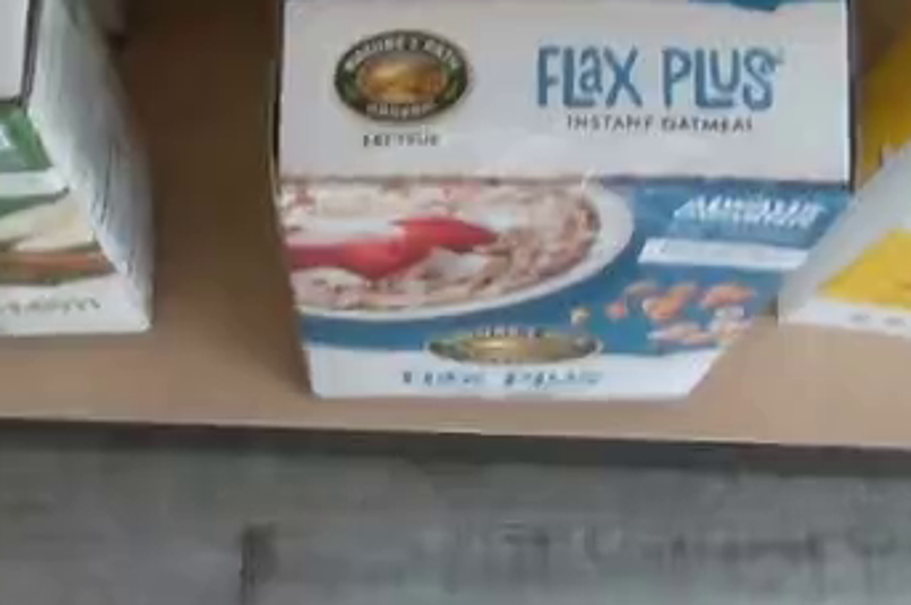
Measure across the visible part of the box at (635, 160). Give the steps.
Real span ≈ 12.1 cm
Edge pixels: (279, 159), (848, 162)
Span in the image = sqrt((848 - 279)^2 + (162 - 159)^2) = 569 px
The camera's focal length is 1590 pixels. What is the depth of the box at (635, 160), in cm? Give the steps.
Distance from the camera = focal length * real span / span in the image = 1590 * 12.1 / 569 = 33.8 cm
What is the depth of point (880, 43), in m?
0.558
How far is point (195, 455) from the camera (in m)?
0.628
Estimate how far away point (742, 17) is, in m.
0.351
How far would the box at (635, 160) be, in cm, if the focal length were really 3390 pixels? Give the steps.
Distance from the camera = focal length * real span / span in the image = 3390 * 12.1 / 569 = 72.1 cm
